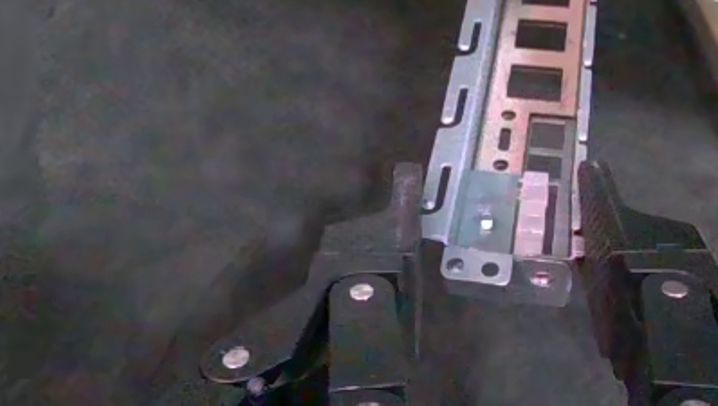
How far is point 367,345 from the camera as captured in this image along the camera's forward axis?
0.359ft

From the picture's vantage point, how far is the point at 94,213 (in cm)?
15.7

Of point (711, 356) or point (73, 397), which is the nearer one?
point (711, 356)

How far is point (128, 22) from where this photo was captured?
7.17 inches

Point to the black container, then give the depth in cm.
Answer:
[15, 139], 15.6 cm

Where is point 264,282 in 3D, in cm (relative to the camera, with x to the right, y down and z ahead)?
(-1.9, 1.7, 17.0)

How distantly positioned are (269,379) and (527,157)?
0.302ft

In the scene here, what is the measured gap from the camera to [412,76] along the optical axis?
0.226 meters

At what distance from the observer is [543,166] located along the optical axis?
0.580 feet

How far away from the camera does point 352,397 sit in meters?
0.100

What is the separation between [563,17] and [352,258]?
0.336ft

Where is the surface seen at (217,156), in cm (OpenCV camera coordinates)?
(-3.1, -1.0, 17.8)

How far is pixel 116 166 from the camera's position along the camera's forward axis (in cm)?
16.4

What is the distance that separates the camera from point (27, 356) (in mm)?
139

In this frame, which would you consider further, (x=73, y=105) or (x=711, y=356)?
(x=73, y=105)

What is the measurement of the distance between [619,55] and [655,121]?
0.034 meters

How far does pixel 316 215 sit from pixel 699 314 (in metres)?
0.097

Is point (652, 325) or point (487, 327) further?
point (487, 327)
